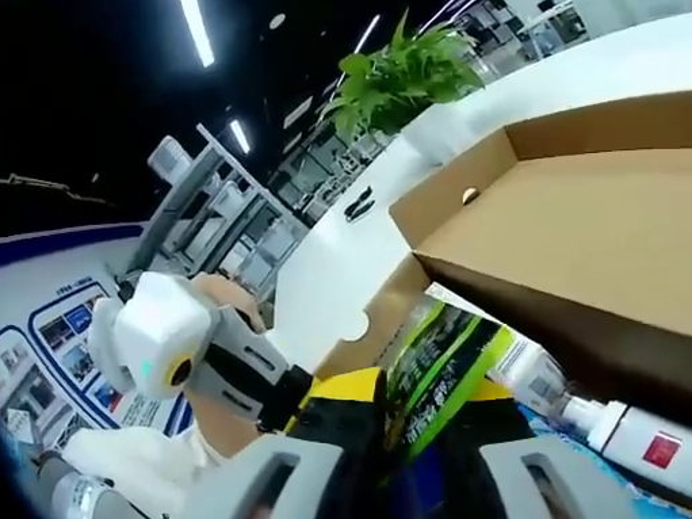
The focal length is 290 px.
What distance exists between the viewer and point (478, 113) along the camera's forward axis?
0.674 m

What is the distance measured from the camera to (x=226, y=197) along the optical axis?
2.209 meters

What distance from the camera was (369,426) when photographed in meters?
0.071

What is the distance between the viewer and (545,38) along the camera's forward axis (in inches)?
80.07

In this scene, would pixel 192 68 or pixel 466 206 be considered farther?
pixel 192 68

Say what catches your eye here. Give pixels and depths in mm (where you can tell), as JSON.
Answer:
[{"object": "green plant", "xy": [397, 75], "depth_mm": 482}, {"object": "small bottle", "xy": [620, 434]}]

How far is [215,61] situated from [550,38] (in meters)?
3.922

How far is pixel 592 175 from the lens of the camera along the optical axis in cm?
12.9

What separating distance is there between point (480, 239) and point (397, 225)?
0.233ft

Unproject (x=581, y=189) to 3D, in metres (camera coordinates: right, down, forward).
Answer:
(0.144, -0.043, 0.128)

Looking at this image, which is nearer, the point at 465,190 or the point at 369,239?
the point at 465,190

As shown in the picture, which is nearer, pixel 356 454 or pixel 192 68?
pixel 356 454

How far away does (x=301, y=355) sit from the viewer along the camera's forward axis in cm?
51.1

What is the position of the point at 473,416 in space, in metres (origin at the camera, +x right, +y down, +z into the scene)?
(0.035, 0.047, 0.068)

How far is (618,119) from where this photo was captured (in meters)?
0.110

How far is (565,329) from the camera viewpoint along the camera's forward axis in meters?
0.098

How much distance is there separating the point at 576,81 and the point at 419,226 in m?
0.497

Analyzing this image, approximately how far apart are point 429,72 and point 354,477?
24.33 inches
